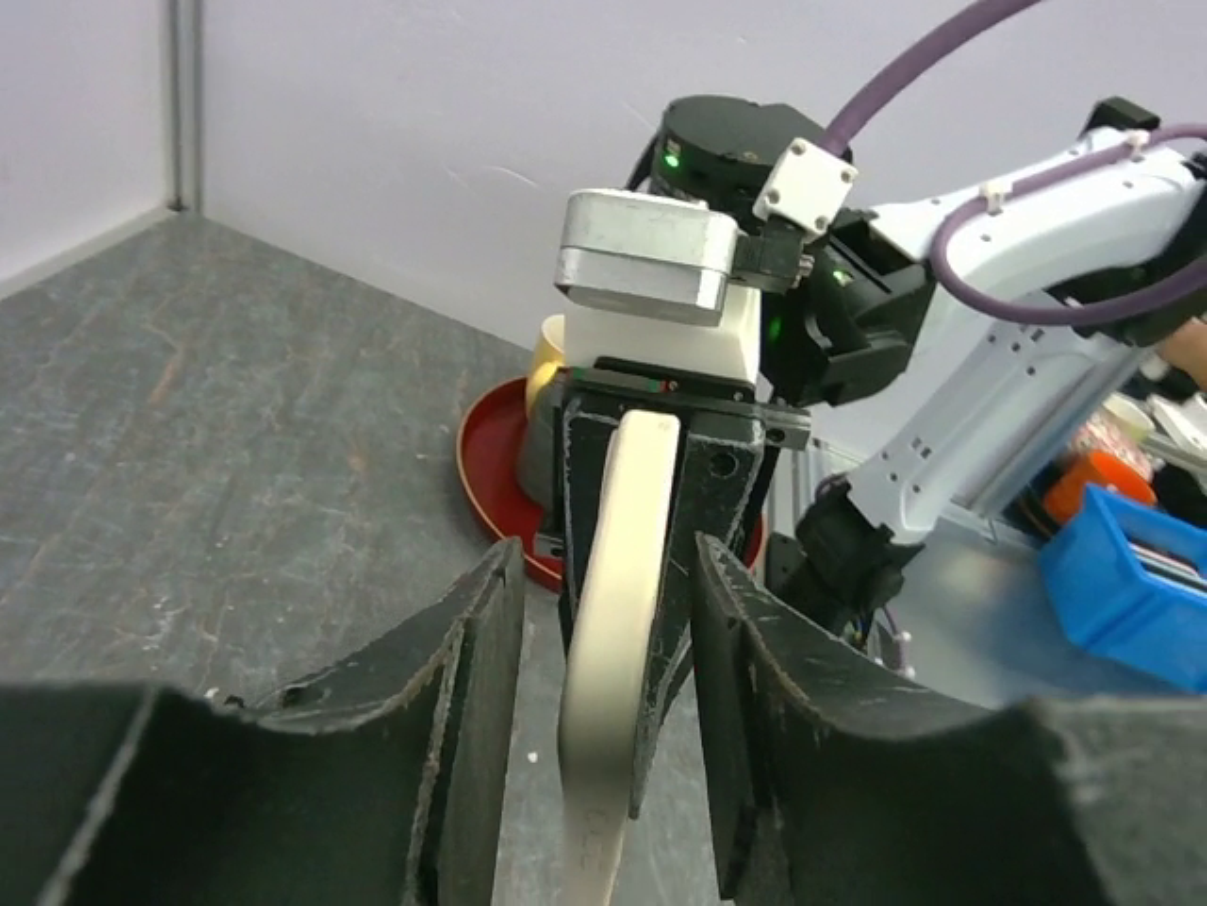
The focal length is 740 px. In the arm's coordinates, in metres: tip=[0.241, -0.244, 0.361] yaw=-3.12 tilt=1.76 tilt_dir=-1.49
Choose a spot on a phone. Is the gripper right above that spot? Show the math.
Phone: pixel (613, 623)
Going straight down, the gripper lands at: (606, 547)
Error right in the picture ≈ -0.002 m
Error up in the picture ≈ -0.029 m
Picture right, in the arm's axes = (cos(yaw), sin(yaw)) = (cos(-3.12), sin(-3.12)) = (-1.000, -0.022)
Picture up, in the arm's axes = (-sin(yaw), cos(yaw)) = (0.022, -1.000)
Move = error right × picture right + error up × picture up = -0.002 × (-1.000, -0.022) + (-0.029) × (0.022, -1.000) = (0.001, 0.029) m
Goal = tip + move = (0.241, -0.244) + (0.001, 0.029) = (0.242, -0.215) m
Length of the move = √(0.001² + 0.029²) = 0.029 m
Lined up (within 0.02 m)? 0.029 ≥ 0.02, so no
